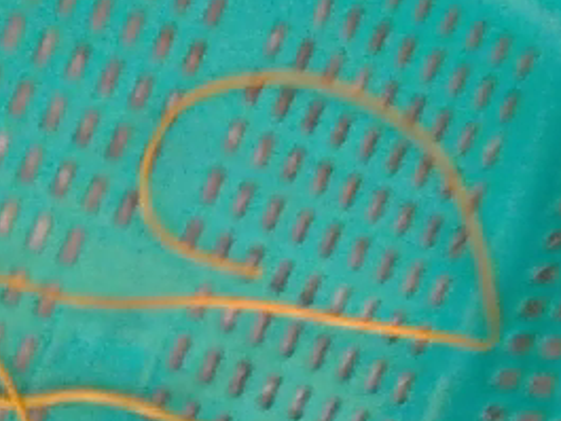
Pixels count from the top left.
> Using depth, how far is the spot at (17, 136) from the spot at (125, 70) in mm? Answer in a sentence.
I'd say 33 mm.
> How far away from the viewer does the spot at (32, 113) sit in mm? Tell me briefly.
Estimated at 223 mm.
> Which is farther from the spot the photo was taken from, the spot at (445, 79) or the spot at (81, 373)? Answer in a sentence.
It's the spot at (445, 79).
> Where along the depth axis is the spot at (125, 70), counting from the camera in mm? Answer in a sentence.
It's about 230 mm away.
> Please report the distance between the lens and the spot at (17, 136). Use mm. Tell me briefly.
Depth: 221 mm.
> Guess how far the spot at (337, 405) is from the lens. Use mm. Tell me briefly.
Depth: 228 mm.
